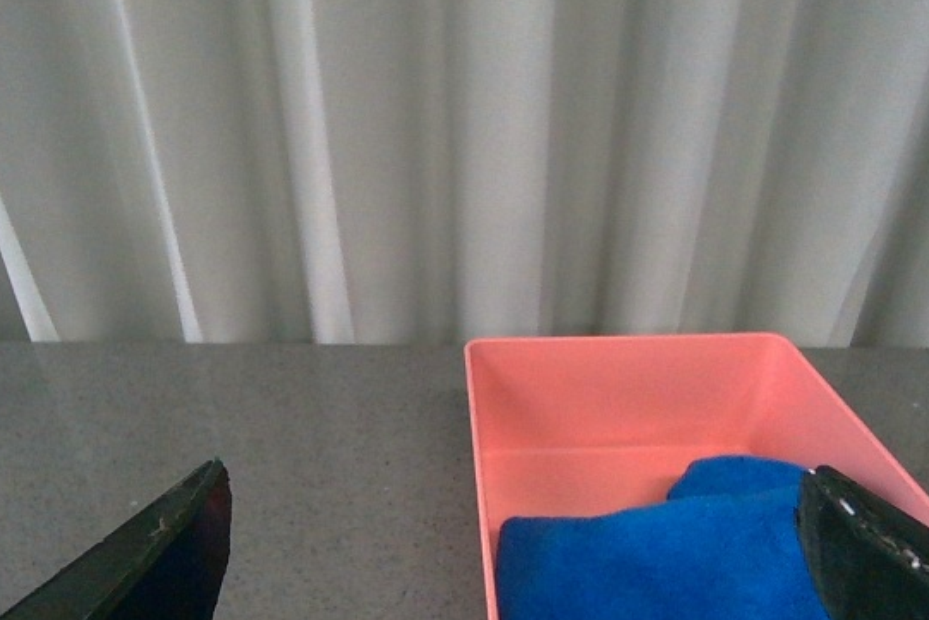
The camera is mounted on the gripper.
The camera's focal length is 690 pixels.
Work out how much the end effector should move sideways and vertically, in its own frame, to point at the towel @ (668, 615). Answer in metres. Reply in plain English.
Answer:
The in-plane displacement from the gripper axis to the towel @ (668, 615) amounts to 0.108 m right and 0.237 m down.
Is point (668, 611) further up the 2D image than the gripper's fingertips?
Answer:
No.
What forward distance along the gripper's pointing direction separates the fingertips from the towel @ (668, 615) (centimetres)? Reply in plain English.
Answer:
The forward distance from the fingertips along the approach axis to the towel @ (668, 615) is 15.8 cm.
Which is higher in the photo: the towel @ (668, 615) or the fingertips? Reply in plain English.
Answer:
The fingertips are higher in the photo.
